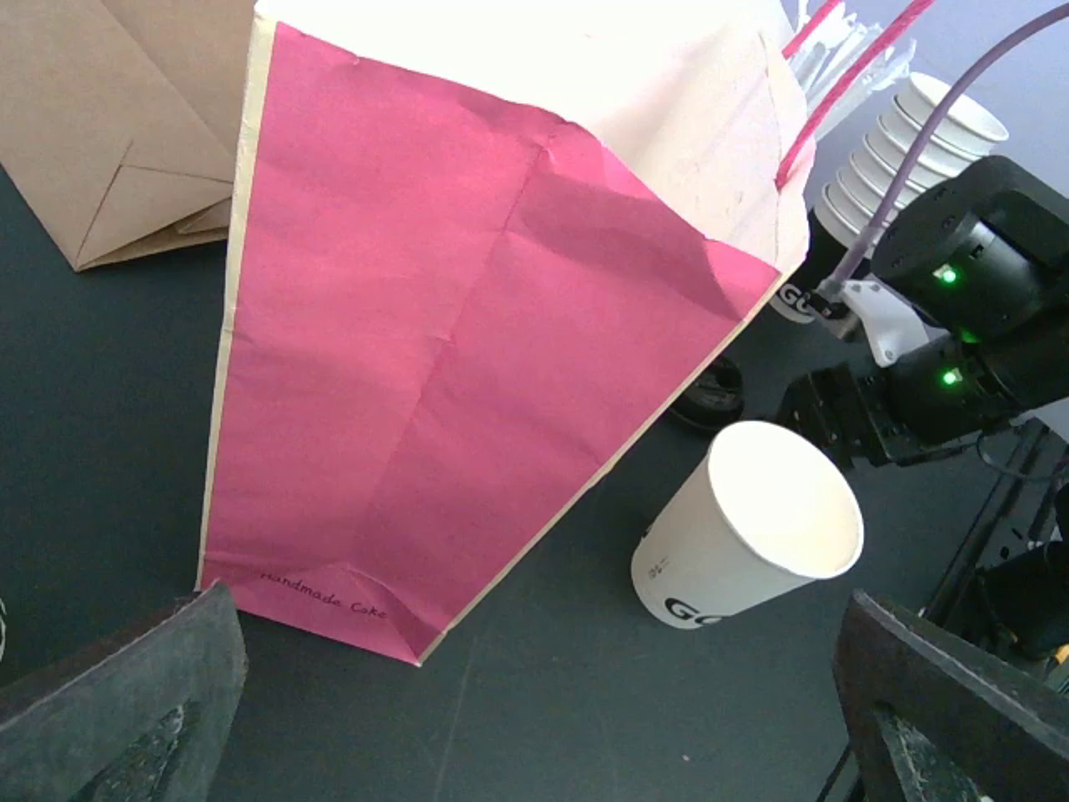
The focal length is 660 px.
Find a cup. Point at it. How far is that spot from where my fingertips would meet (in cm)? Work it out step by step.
Where the fingertips would meet: at (541, 631), depth: about 9.6 cm
Cup: at (762, 522), depth: about 30.5 cm
Forward = object depth - fingertip depth = 30.5 - 9.6 = 20.9 cm
Right of the fingertips: about 10.4 cm
Down from the fingertips: about 2.1 cm
Distance = sqrt(forward^2 + right^2 + down^2) = sqrt(20.9^2 + 10.4^2 + 2.1^2) = 23.4 cm
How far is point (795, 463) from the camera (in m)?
0.335
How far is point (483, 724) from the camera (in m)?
0.312
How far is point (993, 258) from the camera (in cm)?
28.8
